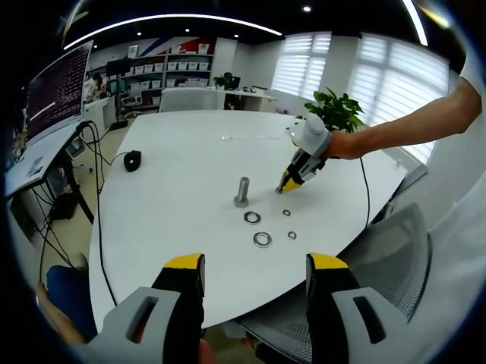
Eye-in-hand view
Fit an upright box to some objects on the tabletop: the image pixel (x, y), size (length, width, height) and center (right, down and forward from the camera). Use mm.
large silver bolt: [241, 200], [31, 15, 66], [-1, 26, 345] mm

